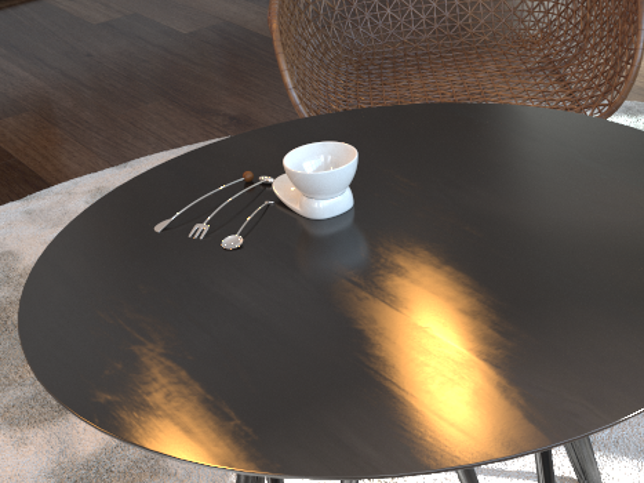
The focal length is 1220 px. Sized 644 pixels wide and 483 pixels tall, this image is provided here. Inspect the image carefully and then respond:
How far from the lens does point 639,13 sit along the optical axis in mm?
2238

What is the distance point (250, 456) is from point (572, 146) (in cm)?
70

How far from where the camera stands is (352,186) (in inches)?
61.1

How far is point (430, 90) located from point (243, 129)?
2.01 feet

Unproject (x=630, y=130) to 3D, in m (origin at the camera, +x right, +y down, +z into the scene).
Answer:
(0.41, -0.15, 1.60)

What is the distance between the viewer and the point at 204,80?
3372 millimetres

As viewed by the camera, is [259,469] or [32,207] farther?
[32,207]

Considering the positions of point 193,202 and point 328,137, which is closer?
point 193,202

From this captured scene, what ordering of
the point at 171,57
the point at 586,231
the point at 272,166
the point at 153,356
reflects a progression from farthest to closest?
the point at 171,57 → the point at 272,166 → the point at 586,231 → the point at 153,356

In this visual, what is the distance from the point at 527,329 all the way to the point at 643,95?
6.09 ft

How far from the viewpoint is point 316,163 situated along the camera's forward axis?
1521mm

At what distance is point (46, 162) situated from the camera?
2.98 m

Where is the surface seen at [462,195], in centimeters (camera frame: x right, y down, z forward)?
(17, -6, 149)

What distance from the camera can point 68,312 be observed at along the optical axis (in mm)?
1354

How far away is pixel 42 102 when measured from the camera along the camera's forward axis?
3.36 metres

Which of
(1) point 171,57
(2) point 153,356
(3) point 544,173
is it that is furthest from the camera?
(1) point 171,57

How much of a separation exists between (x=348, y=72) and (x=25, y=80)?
123 cm

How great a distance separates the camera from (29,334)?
1321 millimetres

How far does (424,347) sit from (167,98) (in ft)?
7.19

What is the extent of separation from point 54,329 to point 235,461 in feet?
1.11

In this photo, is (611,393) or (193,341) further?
(193,341)

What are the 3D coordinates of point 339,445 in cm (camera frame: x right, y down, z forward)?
(2, 18, 108)

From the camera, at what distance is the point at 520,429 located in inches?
42.1
